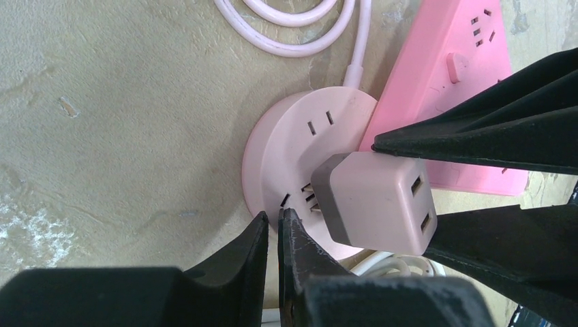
- Are my finger tips less than 22 mm off from the plug at pixel column 370, row 185?
A) Yes
B) No
- B
